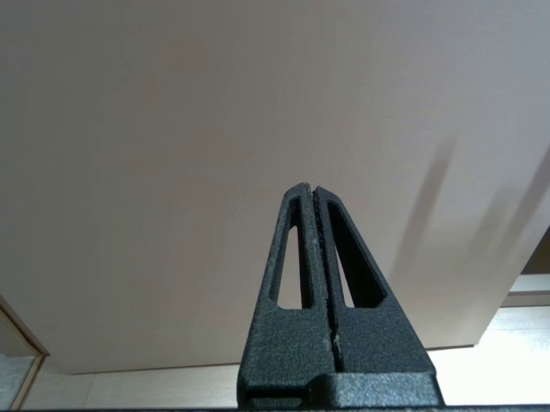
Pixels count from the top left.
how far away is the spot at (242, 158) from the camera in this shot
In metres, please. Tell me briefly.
In this image, the depth of the spot at (242, 158) is roughly 0.484 m.

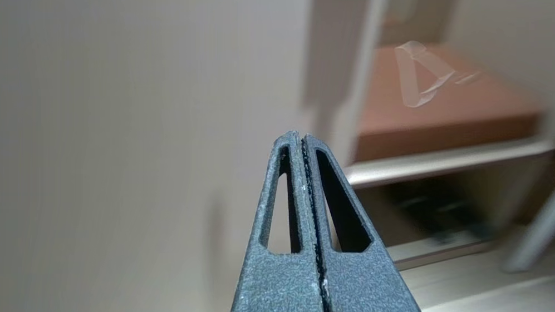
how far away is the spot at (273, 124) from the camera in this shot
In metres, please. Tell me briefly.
In this image, the depth of the spot at (273, 124) is roughly 0.507 m.

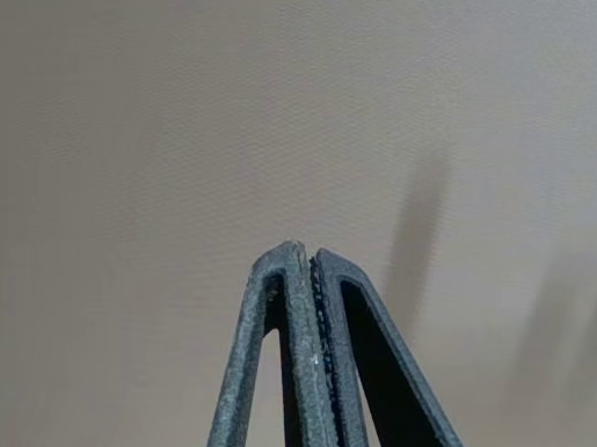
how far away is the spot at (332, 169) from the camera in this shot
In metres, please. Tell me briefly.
In this image, the depth of the spot at (332, 169) is roughly 0.503 m.

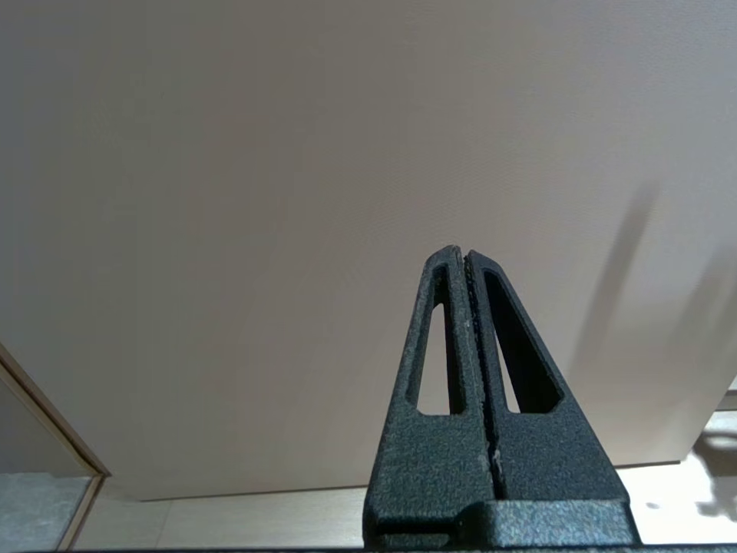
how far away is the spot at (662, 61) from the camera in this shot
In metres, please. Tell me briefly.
In this image, the depth of the spot at (662, 61) is roughly 0.389 m.

